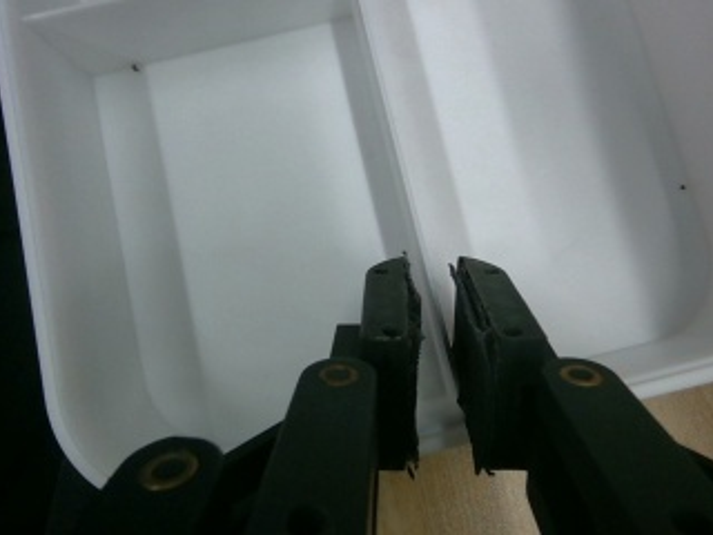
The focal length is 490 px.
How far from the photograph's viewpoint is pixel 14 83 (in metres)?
0.110

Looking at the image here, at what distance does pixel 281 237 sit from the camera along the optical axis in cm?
12.9

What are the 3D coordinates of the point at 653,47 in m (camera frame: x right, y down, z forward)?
(0.080, -0.059, 0.124)

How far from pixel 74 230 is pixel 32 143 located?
2.0cm

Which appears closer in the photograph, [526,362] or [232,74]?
[526,362]

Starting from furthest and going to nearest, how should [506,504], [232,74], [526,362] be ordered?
1. [232,74]
2. [506,504]
3. [526,362]

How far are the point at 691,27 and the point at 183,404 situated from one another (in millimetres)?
156

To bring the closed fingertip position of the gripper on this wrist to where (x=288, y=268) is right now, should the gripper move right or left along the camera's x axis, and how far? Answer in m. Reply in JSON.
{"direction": "left", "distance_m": 0.034}

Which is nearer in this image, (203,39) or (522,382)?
(522,382)

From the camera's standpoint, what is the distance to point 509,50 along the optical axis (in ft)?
0.426

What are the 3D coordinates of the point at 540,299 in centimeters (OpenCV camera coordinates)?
(4.7, 0.8, 12.1)

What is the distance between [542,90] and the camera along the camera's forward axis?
5.03 inches

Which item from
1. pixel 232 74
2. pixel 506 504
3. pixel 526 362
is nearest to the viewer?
pixel 526 362

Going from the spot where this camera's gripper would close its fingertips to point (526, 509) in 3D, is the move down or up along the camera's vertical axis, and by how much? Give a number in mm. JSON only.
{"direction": "down", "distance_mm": 50}

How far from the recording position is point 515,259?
0.123 m

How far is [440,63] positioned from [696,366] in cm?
9.6

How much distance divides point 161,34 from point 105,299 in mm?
69

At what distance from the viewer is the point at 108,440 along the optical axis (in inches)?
3.61

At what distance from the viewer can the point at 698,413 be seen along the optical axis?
0.373 feet

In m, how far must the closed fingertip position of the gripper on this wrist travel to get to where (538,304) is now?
0.031

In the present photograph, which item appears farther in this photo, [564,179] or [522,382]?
[564,179]

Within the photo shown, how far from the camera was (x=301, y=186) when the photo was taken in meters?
0.130

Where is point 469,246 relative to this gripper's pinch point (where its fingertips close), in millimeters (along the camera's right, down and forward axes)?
(12, -14, 13)

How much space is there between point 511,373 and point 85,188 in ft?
0.361

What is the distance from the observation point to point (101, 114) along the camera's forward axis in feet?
0.451

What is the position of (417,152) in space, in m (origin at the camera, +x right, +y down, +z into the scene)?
(0.017, -0.031, 0.128)
